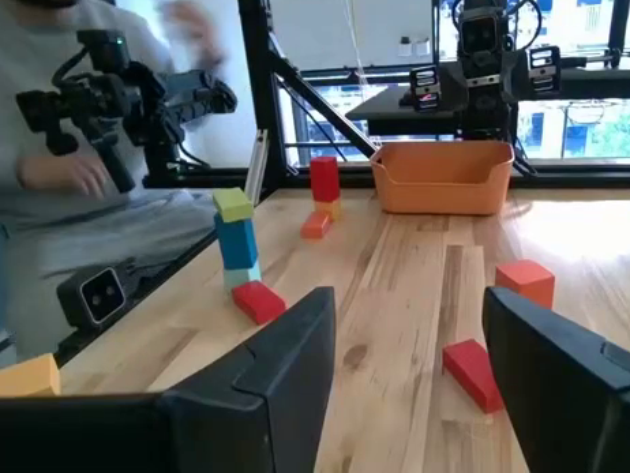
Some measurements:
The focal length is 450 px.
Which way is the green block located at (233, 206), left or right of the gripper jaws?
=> left
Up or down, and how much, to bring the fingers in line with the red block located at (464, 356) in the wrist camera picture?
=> 0.156m down
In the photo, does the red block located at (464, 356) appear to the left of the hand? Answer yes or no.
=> no
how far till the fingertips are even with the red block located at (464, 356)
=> 0.190m
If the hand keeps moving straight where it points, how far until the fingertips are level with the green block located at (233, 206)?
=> 0.304m
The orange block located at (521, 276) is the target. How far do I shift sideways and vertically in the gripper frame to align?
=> 0.092m right, then 0.084m down
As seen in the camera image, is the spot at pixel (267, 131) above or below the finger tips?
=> above
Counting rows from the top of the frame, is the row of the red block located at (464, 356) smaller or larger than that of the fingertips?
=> larger
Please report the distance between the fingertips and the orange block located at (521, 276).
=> 0.221m
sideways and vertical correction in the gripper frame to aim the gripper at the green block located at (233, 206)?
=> 0.145m left, then 0.072m down
